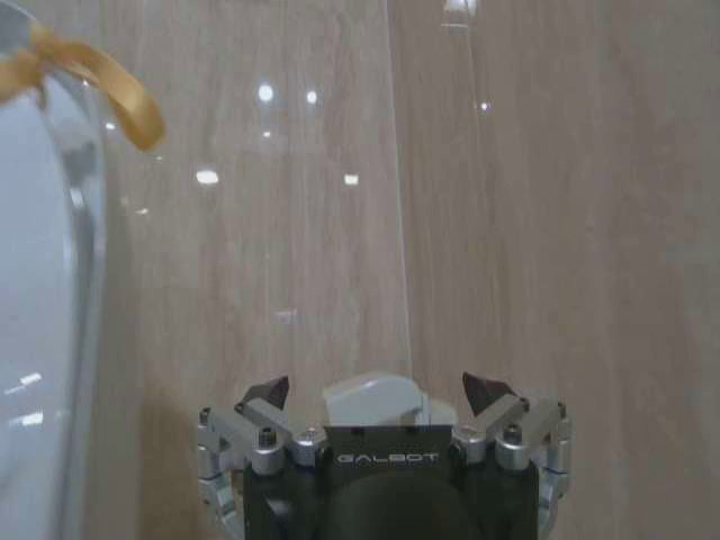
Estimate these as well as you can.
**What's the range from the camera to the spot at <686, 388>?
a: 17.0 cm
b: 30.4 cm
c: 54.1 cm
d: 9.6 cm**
a

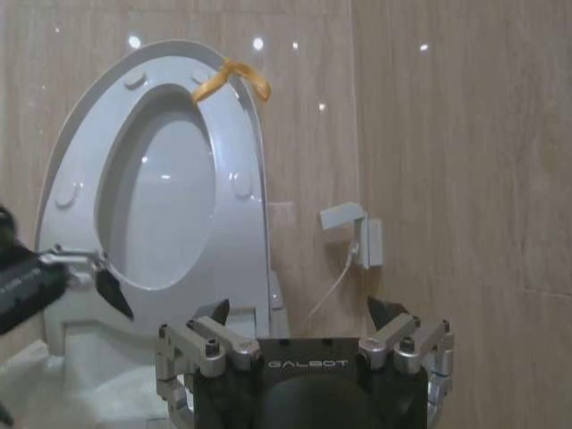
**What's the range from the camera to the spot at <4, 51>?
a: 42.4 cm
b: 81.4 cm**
b

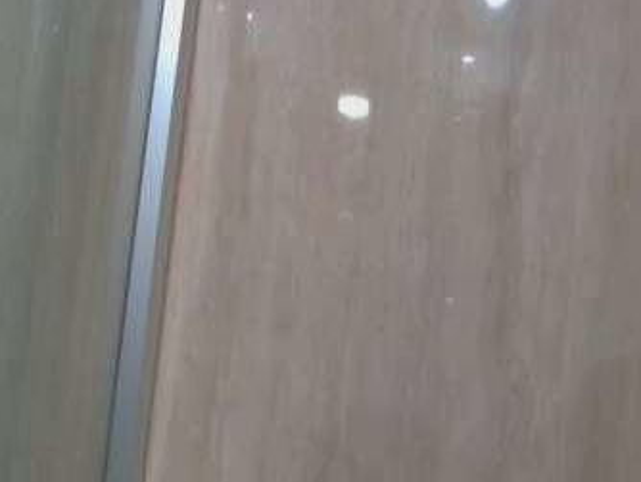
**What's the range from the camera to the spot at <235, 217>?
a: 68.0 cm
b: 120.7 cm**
a

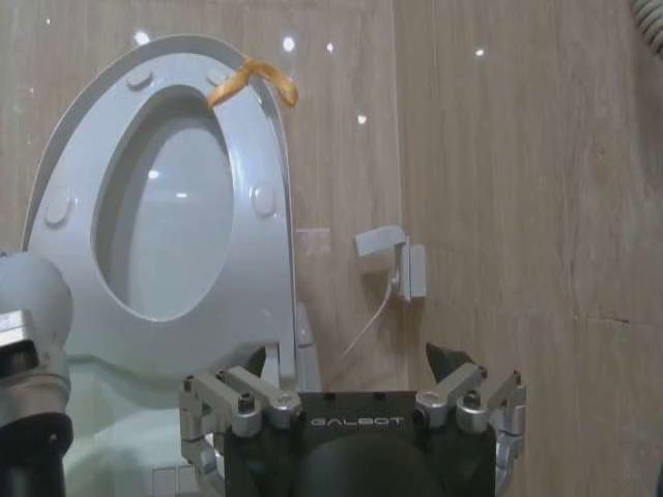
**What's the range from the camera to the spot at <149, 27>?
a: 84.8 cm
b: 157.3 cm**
a

